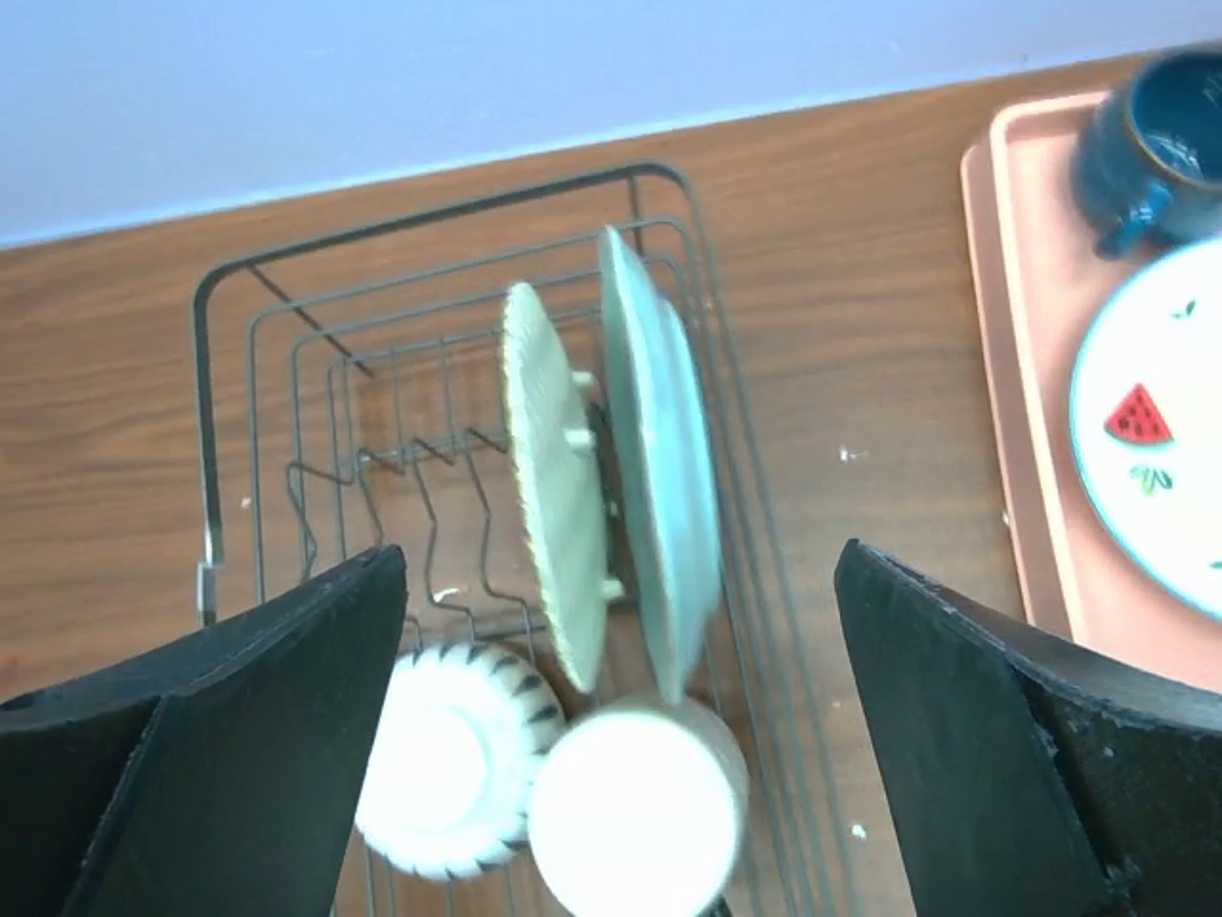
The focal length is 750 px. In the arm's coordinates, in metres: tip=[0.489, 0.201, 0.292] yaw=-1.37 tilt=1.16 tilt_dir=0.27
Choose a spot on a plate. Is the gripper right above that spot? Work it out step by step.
Plate: pixel (1148, 371)
Going straight down, the gripper lands at: (669, 607)
Offset right in the picture ≈ 0.229 m
Offset up in the picture ≈ 0.129 m
Picture right, in the arm's axes = (cos(yaw), sin(yaw)) = (cos(-1.37), sin(-1.37)) = (0.199, -0.980)
Picture up, in the arm's axes = (-sin(yaw), cos(yaw)) = (0.980, 0.199)
Move = offset right × picture right + offset up × picture up = 0.229 × (0.199, -0.980) + 0.129 × (0.980, 0.199) = (0.172, -0.199) m
New position = tip + move = (0.489, 0.201) + (0.172, -0.199) = (0.661, 0.002) m
Distance to move = √(0.172² + (-0.199)²) = 0.263 m
Lined up (within 0.02 m)? 0.263 ≥ 0.02, so no
